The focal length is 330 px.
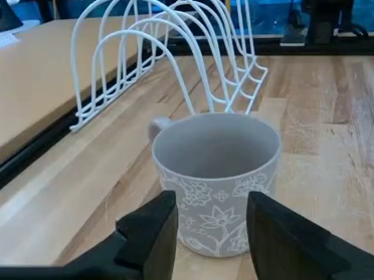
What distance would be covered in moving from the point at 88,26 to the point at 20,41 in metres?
0.26

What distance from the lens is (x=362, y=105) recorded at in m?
0.48

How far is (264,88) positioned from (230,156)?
30.1cm

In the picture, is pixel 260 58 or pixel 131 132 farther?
pixel 260 58

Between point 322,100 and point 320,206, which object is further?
point 322,100

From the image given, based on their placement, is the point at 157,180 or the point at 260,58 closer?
the point at 157,180

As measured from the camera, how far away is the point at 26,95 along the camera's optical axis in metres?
0.68

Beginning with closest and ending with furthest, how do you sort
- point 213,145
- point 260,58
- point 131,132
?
1. point 213,145
2. point 131,132
3. point 260,58

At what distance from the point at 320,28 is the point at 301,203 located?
0.50 meters

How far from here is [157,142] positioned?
272 mm

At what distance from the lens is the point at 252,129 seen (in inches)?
11.03

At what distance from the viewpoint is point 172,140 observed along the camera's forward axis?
283 mm

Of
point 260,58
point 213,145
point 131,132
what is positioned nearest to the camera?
point 213,145

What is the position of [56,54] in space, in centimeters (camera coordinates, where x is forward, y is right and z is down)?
(95.7, -38.5, -25.1)

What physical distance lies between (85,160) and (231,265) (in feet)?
0.81

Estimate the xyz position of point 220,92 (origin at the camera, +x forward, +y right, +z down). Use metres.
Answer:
(0.572, 0.058, -0.083)

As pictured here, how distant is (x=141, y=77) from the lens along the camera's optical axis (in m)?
0.67

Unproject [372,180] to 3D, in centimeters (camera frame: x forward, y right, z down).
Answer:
(33.7, 19.1, 4.2)

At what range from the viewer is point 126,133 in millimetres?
481

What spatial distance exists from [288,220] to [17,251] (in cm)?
30.0

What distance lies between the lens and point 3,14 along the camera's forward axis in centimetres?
189.5

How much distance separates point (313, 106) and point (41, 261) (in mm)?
411

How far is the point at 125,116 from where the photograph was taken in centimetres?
52.9
